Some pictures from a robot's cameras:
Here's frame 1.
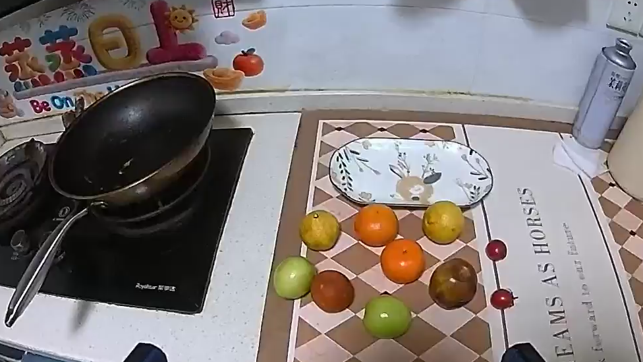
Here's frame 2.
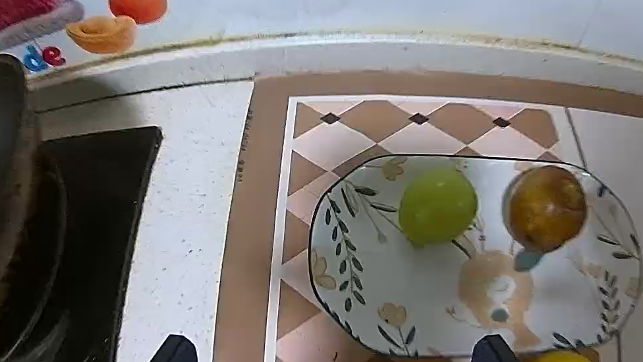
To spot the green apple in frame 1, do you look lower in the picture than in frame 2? Yes.
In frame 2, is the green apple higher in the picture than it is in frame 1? Yes.
